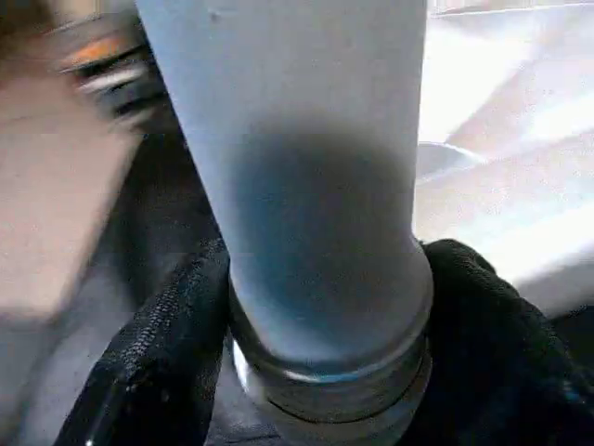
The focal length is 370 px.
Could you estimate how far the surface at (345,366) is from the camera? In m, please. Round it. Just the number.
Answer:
0.08
